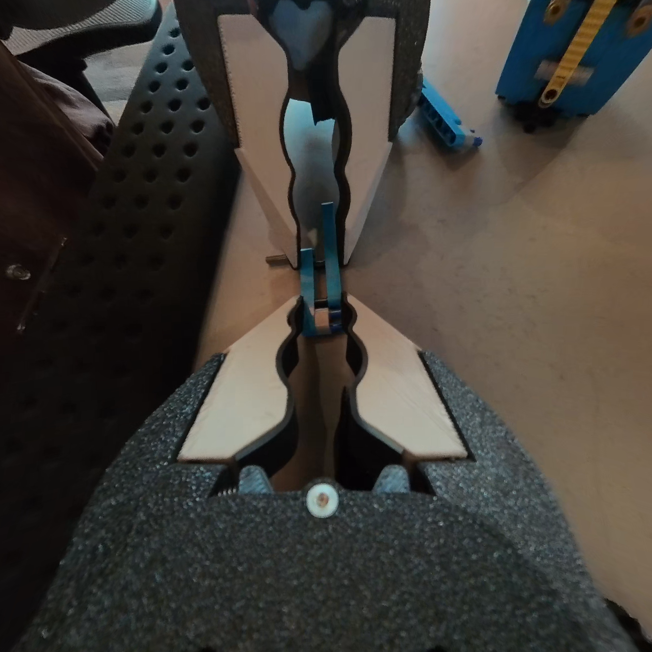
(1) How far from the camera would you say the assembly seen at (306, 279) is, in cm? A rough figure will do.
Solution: 16 centimeters
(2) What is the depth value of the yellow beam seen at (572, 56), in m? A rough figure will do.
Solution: 0.13 meters
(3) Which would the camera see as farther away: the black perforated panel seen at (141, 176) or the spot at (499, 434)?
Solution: the black perforated panel seen at (141, 176)
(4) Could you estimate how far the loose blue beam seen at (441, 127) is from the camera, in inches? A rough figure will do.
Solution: 7 inches
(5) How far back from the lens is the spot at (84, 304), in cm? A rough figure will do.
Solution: 16 centimeters
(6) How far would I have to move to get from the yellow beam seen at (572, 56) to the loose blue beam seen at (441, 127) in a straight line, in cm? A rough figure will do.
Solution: 6 centimeters
